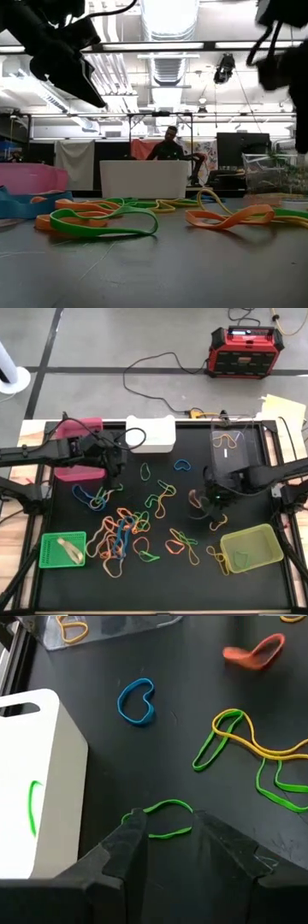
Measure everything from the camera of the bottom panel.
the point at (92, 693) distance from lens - 37 centimetres
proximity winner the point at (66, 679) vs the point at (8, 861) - the point at (8, 861)
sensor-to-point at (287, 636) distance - 33 centimetres
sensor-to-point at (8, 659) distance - 42 centimetres
